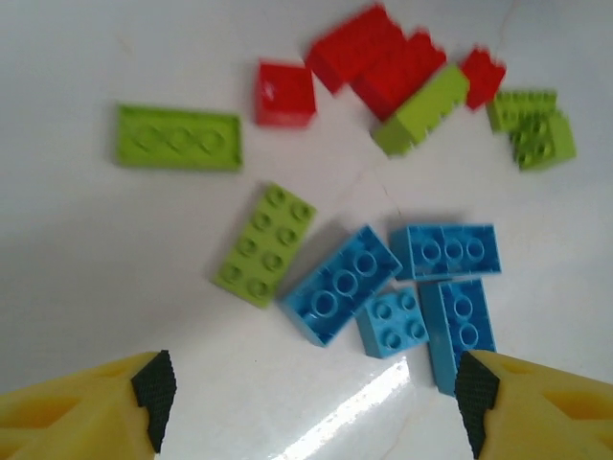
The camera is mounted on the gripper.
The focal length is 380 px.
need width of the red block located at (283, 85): roughly 1.3 inches
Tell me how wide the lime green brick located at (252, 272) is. roughly 1.2 inches
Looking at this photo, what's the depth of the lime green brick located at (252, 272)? roughly 7.7 inches
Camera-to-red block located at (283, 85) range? roughly 8.2 inches
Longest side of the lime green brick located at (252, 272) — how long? roughly 2.4 inches
